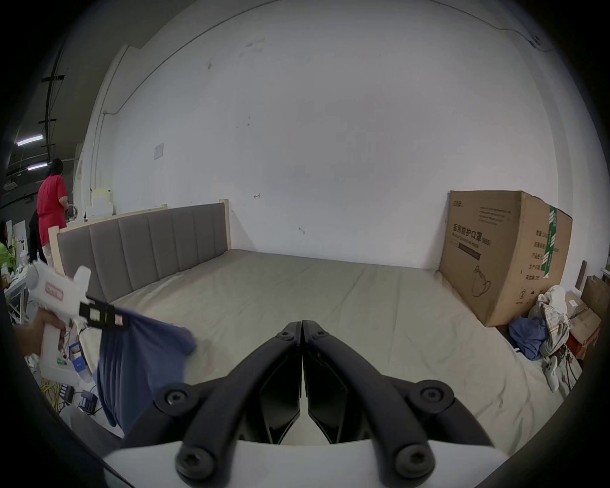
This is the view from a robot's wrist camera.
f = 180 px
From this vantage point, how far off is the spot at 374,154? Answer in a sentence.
In this image, the depth of the spot at 374,154 is roughly 93.4 cm.
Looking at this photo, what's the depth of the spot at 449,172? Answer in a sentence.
The camera sees the spot at 449,172 at a depth of 81.3 cm.
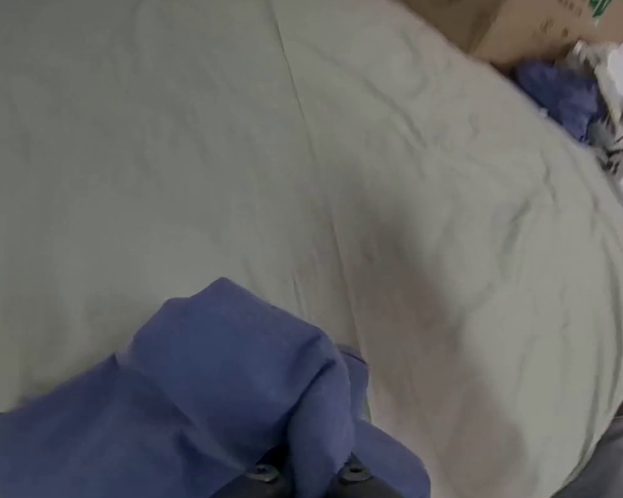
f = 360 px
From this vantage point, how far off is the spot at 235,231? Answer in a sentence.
In this image, the depth of the spot at 235,231 is roughly 25.6 cm.
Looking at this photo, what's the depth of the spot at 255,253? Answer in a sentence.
The camera sees the spot at 255,253 at a depth of 25.0 cm.
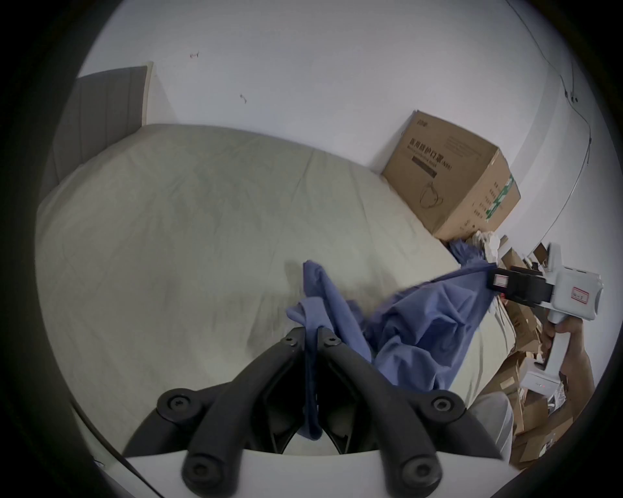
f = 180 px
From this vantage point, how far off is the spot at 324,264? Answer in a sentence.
In this image, the depth of the spot at 324,264 is roughly 34.3 cm.
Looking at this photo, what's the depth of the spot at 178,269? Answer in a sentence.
The camera sees the spot at 178,269 at a depth of 22.6 cm.
